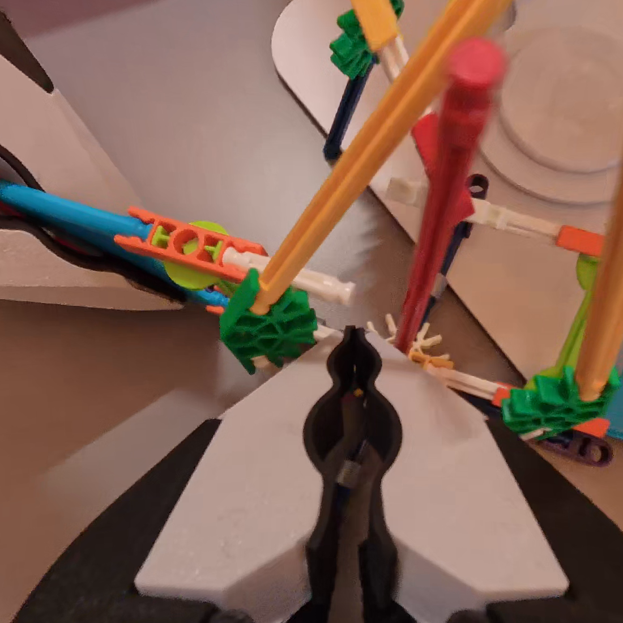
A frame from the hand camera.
The point at [226, 490] sits 0.08 metres from the camera.
The straight-line distance between the point at [385, 102] and the point at [431, 446] is 0.06 metres.
The distance from the camera to the point at [76, 380] is 0.18 metres.
Depth comparison of the point at [156, 231] and the point at [97, 129]: the farther is the point at [97, 129].
The distance from the point at [226, 490] to the point at [156, 231] is 0.07 metres.
From the camera's viewpoint, the closer of the point at [111, 29] and the point at [431, 446] is the point at [431, 446].
The camera depth at the point at [385, 102] is 0.07 metres.
Straight-line distance, the point at [76, 380] to the point at [111, 29]: 0.16 metres.
